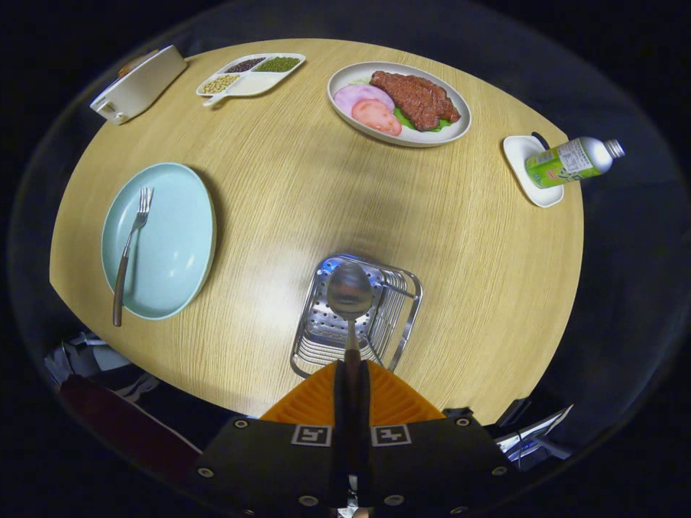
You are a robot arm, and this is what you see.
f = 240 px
Checking: how far is the white oval plate at x=455, y=132 from point x=482, y=244? A rough figure will do. Say it as you would aloud.
Answer: One hundred eighty millimetres.
Camera distance of the white oval plate at x=455, y=132? A rough figure will do. Say it as you would aloud.
Answer: Two hundred fifty-three millimetres.
Report the point-to-point distance between the small white dish at x=518, y=159 and the light blue plate at x=174, y=248. A rough figure will do. Say it as you would aloud.
Answer: Five hundred twelve millimetres.
What's the straight distance from point x=344, y=189 over to point x=260, y=291? A rough figure will do. Say it as you would aloud.
Answer: One hundred fifty-nine millimetres.
Which is the closer of the two, point x=517, y=279 or the light blue plate at x=174, y=248?
Answer: The light blue plate at x=174, y=248.
